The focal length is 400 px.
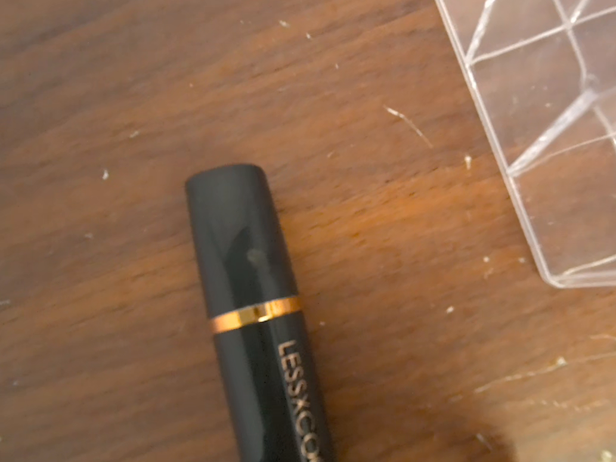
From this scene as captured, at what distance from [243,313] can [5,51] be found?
99mm

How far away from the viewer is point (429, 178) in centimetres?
10.4

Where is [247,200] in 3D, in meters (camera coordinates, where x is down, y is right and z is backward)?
(-0.006, -0.013, -0.098)

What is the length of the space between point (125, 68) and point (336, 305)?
0.276 ft

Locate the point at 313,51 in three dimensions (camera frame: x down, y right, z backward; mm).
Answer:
(-46, 3, -114)

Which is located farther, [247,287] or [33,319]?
[33,319]

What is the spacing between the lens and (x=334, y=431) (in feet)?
0.322

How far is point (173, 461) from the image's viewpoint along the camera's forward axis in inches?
4.10

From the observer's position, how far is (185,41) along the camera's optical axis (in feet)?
0.397

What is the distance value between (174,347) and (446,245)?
7.4 centimetres

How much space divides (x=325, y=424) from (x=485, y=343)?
0.043 metres

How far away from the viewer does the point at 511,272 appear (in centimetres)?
9.6

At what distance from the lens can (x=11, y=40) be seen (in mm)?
129

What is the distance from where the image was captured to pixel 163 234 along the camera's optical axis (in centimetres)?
11.4

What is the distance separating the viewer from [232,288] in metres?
0.093

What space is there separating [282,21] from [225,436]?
0.341 ft

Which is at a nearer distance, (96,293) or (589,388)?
(589,388)

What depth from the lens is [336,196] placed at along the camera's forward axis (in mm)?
107

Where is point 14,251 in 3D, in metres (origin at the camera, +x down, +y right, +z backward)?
(0.005, -0.075, -0.119)

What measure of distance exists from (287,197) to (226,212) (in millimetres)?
18
